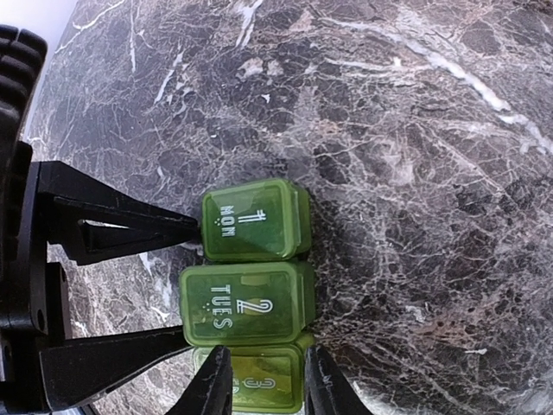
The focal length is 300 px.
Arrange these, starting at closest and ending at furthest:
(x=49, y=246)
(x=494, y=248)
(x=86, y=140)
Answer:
(x=494, y=248) → (x=86, y=140) → (x=49, y=246)

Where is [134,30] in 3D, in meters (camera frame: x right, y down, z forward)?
(-0.122, -0.161, 0.217)

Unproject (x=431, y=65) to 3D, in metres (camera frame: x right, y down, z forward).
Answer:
(0.065, -0.057, 0.096)

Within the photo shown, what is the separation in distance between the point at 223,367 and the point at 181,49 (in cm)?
18.8

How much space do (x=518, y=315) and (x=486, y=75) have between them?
0.090 meters

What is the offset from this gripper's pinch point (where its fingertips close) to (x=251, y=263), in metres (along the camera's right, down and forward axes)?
(-0.006, -0.034, 0.003)

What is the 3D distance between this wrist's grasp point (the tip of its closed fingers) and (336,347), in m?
0.032

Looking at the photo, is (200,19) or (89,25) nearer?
(200,19)

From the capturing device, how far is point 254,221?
0.342ft

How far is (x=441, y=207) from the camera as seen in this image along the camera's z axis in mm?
94

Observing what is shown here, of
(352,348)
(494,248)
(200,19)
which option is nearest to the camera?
(494,248)

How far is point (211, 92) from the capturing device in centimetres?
15.6

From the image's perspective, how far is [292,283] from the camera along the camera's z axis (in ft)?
0.306

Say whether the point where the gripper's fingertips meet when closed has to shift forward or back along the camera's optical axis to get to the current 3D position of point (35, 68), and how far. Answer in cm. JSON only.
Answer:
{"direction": "back", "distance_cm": 6.0}

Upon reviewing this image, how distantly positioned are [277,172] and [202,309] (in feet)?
0.219

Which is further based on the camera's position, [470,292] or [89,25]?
[89,25]

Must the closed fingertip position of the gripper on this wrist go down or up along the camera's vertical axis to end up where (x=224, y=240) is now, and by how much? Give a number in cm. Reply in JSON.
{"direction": "up", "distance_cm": 4.0}

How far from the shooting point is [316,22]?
124mm

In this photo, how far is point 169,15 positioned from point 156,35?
0.060 ft

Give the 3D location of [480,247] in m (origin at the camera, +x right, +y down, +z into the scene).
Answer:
(0.074, 0.014, 0.085)

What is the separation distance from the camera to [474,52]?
0.284 feet

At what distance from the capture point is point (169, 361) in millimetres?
160

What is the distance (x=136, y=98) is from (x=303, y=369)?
0.206 meters

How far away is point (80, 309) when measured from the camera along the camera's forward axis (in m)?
0.229

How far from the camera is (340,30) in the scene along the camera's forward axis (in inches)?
4.63

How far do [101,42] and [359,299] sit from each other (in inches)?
13.53
